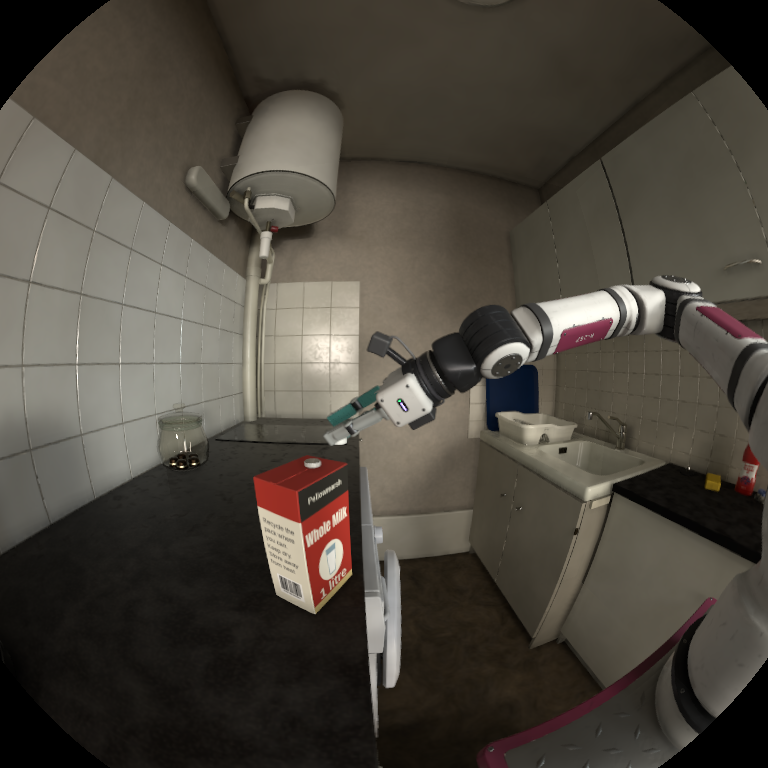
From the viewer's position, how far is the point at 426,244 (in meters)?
1.462

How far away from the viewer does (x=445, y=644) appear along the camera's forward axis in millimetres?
853

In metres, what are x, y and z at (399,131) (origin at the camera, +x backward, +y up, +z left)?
(-1.125, 1.384, -0.085)

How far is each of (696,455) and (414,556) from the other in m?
1.601

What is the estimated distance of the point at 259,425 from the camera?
1.212 metres

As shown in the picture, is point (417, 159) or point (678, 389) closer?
point (678, 389)

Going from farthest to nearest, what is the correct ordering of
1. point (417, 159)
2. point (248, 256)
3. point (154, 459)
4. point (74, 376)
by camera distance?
point (417, 159)
point (248, 256)
point (154, 459)
point (74, 376)

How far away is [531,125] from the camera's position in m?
0.910

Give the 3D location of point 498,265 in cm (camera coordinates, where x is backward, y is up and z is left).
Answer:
(-150.7, 70.9, -68.5)

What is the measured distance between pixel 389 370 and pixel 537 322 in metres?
1.209

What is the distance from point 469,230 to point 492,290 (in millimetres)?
394

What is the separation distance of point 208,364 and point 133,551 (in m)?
0.831

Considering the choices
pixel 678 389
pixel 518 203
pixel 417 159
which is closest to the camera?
pixel 678 389

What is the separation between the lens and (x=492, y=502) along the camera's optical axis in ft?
4.283

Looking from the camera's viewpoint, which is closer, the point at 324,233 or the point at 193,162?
the point at 193,162

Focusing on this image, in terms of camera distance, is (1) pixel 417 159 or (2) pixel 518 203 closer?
(1) pixel 417 159

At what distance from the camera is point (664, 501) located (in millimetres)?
473

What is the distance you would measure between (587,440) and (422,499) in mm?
979

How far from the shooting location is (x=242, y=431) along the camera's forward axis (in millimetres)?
1079

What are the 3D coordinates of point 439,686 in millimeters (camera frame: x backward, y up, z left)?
(-624, -1153, -212)

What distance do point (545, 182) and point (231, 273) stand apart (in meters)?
2.041

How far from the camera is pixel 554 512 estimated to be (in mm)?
810

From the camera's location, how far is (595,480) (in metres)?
0.716
